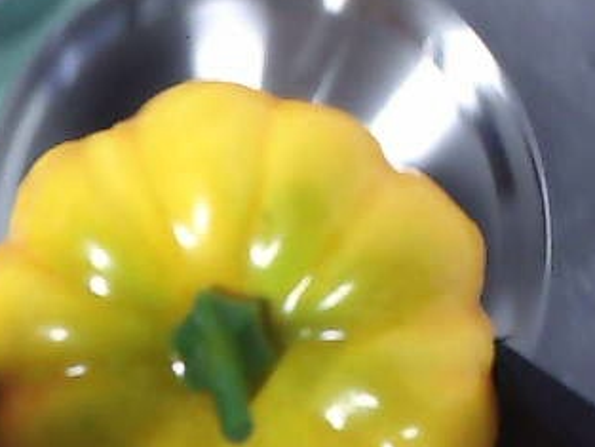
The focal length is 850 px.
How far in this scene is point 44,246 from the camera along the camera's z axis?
108 mm

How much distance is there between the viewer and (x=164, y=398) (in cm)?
10.3

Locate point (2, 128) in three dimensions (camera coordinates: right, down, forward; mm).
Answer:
(-79, -26, 225)

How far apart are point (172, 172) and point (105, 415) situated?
0.031m

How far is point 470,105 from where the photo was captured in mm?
247

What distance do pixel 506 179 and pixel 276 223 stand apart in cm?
15.3

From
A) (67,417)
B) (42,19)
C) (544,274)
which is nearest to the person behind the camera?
(67,417)

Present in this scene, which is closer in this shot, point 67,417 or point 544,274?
point 67,417

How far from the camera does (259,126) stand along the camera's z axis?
112mm

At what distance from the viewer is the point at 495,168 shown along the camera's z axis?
0.248 m

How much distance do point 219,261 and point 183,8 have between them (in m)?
0.157

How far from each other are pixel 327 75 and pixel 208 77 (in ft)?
0.119

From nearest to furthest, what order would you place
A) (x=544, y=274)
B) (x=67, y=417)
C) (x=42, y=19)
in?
(x=67, y=417) < (x=544, y=274) < (x=42, y=19)

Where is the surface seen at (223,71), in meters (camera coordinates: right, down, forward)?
(-0.022, -0.046, 0.255)

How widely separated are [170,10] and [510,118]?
101 millimetres

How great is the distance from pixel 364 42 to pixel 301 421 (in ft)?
0.556

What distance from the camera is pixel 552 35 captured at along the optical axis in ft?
1.339

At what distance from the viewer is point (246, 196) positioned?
10.7 centimetres

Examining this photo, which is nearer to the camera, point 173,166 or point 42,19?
point 173,166

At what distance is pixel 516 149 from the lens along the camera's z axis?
0.243m

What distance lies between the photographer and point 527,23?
0.408 meters

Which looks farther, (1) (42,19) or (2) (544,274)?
(1) (42,19)

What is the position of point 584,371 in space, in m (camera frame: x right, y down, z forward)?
(0.122, 0.063, 0.383)
